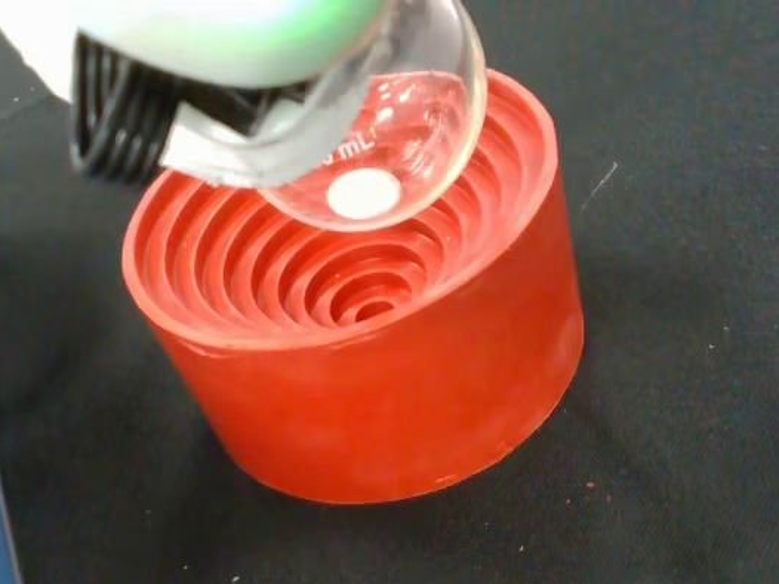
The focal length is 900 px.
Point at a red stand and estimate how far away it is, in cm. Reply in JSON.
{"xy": [350, 347], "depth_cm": 15.8}
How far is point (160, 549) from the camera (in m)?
0.201
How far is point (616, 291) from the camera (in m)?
0.211
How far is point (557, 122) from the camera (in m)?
0.263
